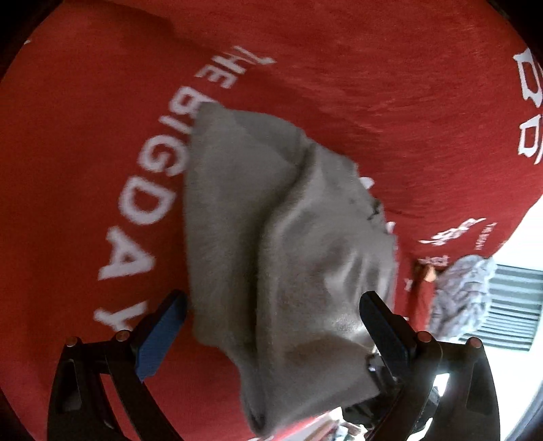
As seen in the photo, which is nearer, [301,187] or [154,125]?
[154,125]

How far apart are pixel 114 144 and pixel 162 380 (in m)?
0.171

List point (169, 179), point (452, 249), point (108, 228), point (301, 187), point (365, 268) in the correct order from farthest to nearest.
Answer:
point (452, 249)
point (365, 268)
point (301, 187)
point (169, 179)
point (108, 228)

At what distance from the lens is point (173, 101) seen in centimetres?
12.7

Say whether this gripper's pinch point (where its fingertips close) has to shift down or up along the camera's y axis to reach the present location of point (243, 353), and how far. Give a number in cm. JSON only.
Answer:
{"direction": "down", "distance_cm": 4.9}

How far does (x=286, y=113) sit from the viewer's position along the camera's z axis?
0.648 ft

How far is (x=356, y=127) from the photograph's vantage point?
0.197m

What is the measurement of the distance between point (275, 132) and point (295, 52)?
0.076m

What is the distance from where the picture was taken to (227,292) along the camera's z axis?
125mm

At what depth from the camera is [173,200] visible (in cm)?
12.8

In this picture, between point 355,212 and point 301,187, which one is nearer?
point 301,187

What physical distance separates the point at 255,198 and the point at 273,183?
2.2cm

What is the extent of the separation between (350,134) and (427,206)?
0.218m

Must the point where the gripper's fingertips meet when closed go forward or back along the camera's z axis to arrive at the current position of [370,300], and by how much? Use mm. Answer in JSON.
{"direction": "back", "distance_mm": 34}

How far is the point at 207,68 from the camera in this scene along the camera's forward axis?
0.472 feet

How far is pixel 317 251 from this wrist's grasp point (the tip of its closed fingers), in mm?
72

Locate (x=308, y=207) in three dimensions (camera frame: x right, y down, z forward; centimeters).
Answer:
(3.2, -2.2, 18.7)

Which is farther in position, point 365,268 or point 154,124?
point 365,268

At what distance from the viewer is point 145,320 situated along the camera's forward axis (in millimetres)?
76

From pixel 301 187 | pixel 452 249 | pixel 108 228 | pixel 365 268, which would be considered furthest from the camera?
pixel 452 249

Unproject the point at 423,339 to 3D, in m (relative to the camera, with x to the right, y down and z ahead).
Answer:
(0.062, 0.044, 0.061)

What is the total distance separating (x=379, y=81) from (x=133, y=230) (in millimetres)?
215

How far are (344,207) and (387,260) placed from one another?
0.190m

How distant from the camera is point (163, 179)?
0.124 meters

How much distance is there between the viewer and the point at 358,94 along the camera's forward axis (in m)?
0.144

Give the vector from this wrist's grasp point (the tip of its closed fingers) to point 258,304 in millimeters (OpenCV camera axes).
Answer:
(-10, 14, 5)

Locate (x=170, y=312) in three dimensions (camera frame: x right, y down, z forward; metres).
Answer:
(-0.050, 0.039, 0.088)
